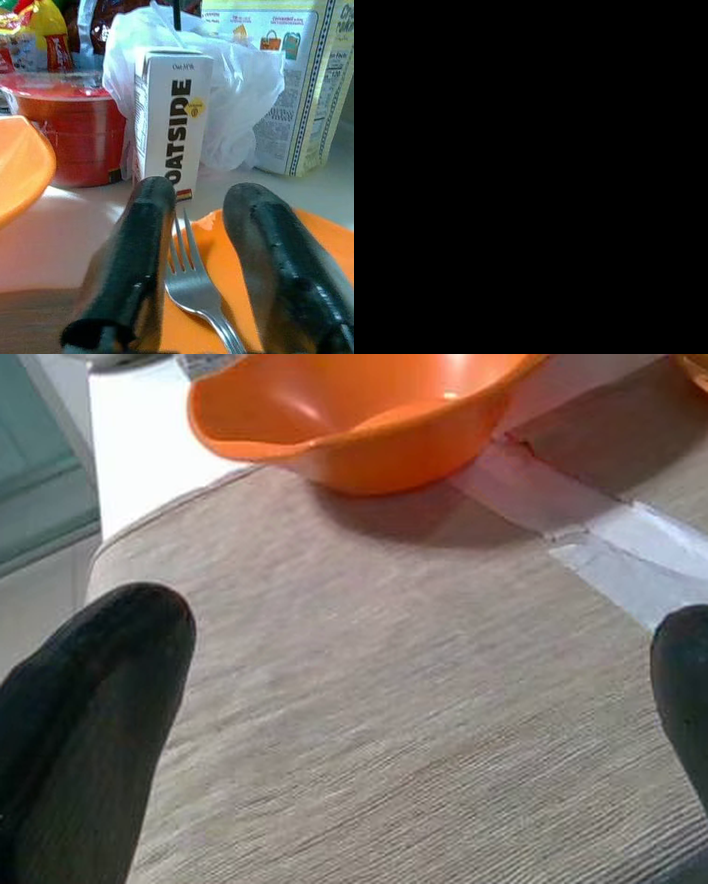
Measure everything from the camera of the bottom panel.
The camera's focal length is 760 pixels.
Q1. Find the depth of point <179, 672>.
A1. Approximately 99 mm

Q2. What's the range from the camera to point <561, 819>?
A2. Approximately 200 mm

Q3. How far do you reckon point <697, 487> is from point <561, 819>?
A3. Approximately 160 mm

